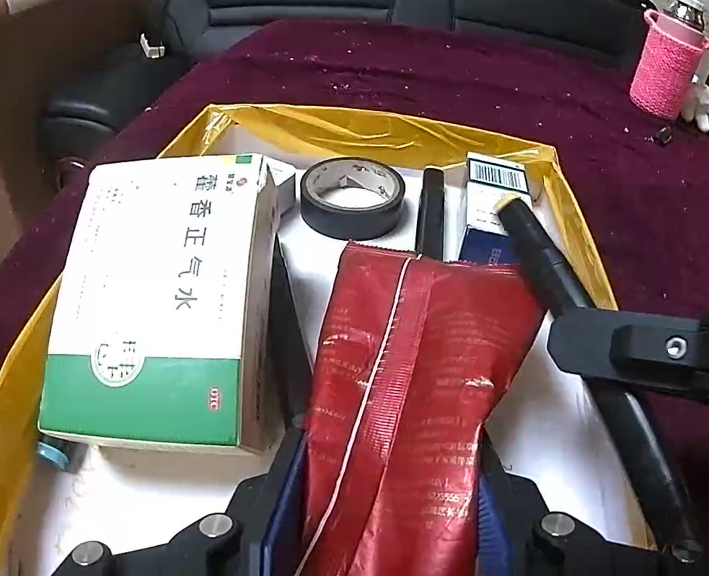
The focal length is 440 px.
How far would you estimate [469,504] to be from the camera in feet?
0.314

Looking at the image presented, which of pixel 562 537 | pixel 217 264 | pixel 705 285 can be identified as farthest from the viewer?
pixel 705 285

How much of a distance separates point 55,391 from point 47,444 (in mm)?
38

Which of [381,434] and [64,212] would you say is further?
[64,212]

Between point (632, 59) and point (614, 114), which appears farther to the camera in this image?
point (632, 59)

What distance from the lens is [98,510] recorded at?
0.423ft

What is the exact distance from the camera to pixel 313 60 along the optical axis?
451 mm

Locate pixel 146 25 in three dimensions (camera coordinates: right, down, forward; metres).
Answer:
(-0.772, -0.971, 1.292)

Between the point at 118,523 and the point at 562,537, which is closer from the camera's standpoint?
the point at 562,537

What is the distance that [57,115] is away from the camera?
982mm

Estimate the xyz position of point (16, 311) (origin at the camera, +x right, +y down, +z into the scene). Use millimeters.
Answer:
(-182, 8, 187)

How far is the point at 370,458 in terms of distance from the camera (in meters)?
0.111

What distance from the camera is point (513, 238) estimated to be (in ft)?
0.496

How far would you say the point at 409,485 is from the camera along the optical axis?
10.3cm

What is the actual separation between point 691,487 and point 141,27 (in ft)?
6.072

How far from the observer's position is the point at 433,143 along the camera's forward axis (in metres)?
0.266

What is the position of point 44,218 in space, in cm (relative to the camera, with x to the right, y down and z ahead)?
(-20.8, -5.1, 24.2)

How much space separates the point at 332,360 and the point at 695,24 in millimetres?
614

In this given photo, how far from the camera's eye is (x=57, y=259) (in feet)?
0.705

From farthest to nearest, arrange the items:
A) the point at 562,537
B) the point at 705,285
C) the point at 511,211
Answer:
the point at 705,285 > the point at 511,211 > the point at 562,537

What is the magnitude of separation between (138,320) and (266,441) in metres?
0.061

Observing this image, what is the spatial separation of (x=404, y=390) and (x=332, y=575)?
55 mm

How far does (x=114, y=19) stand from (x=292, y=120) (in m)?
1.461
